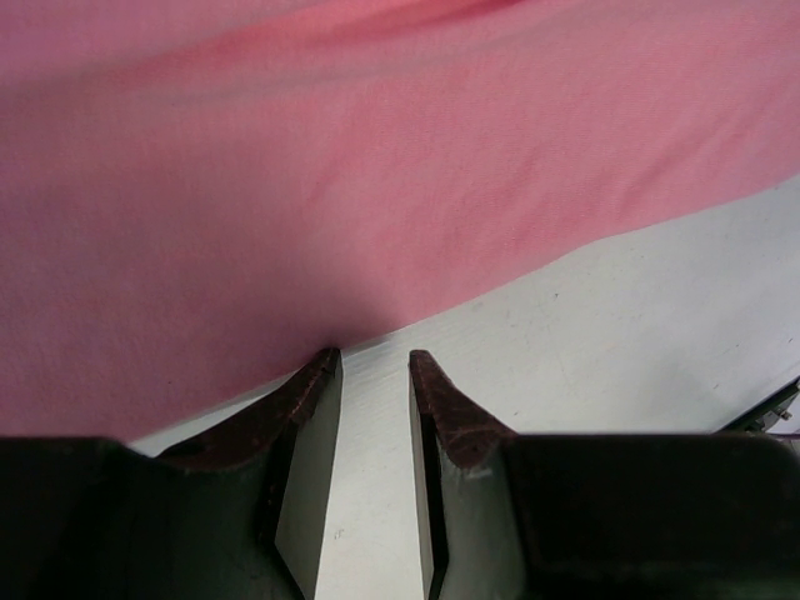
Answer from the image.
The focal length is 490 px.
- lateral offset of the pink cloth at pixel (248, 184) from the gripper fingers? Tell me briefly.
- For the pink cloth at pixel (248, 184): 0.025 m left.
